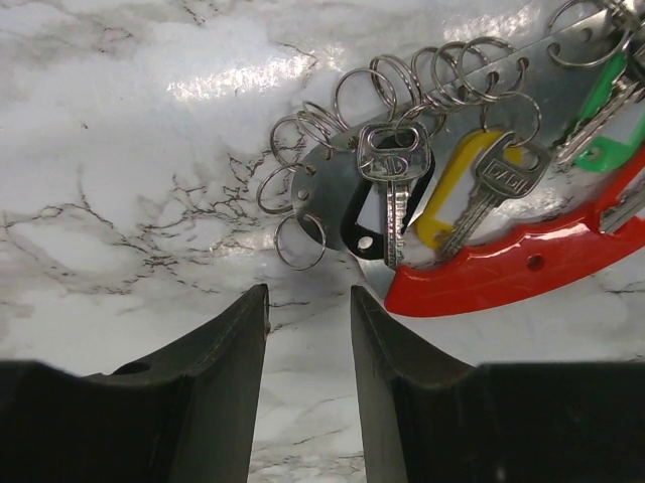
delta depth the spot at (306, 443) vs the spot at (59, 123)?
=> Roughly 4.9 cm
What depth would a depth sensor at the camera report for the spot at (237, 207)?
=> Roughly 15.8 cm
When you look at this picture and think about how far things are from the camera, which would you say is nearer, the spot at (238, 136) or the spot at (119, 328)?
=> The spot at (238, 136)
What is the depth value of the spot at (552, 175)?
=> Roughly 14.4 cm
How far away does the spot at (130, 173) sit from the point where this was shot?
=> Roughly 15.7 cm
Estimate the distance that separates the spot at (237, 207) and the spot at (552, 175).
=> Roughly 12.0 cm
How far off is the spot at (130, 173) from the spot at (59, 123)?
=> Roughly 3.2 cm
